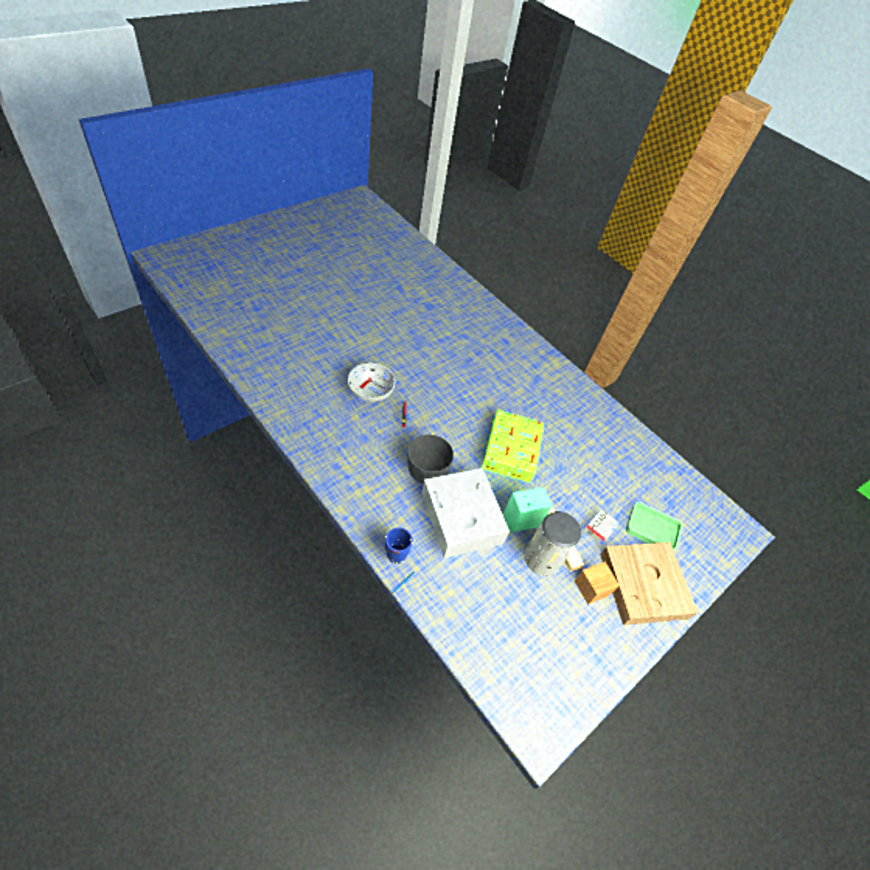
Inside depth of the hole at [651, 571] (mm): 11
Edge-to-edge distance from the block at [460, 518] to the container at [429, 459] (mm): 9
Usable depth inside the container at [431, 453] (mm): 46
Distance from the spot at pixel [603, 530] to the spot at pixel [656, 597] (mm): 147
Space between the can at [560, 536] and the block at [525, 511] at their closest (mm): 30
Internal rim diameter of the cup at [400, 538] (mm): 40
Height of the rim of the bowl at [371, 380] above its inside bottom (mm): 31
